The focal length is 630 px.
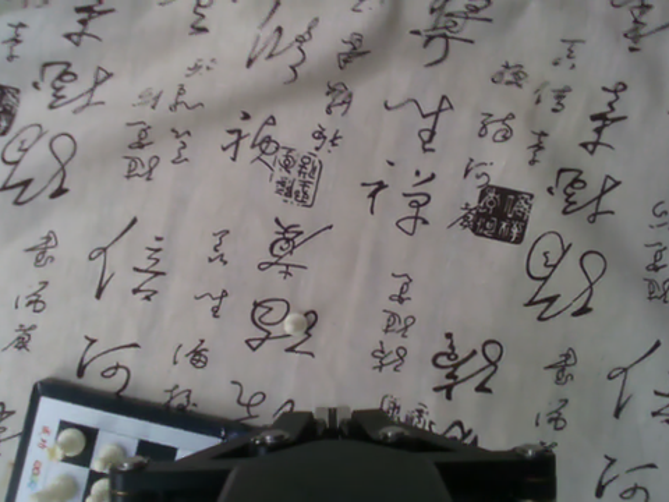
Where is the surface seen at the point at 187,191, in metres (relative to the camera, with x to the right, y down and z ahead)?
(-0.085, -0.034, 0.366)

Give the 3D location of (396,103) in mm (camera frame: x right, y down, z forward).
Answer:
(36, -86, 365)

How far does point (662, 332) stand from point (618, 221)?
69 mm

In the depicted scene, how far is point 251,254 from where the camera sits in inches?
14.42

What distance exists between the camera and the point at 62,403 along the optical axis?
353 millimetres

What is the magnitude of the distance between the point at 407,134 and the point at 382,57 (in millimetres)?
46

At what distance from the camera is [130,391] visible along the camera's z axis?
1.200ft

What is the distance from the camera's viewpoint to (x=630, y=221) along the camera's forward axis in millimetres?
362

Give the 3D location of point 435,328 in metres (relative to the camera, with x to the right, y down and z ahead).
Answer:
(0.059, 0.045, 0.364)

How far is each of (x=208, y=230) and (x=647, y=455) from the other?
284 mm

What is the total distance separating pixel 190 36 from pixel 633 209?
27.3 centimetres

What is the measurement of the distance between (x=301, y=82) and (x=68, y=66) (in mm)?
133

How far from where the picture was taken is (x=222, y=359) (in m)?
0.366

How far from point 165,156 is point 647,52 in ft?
0.933

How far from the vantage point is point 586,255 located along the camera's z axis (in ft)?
1.183

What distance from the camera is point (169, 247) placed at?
1.202 feet

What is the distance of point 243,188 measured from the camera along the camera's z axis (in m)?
0.366

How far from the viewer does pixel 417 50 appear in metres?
0.361
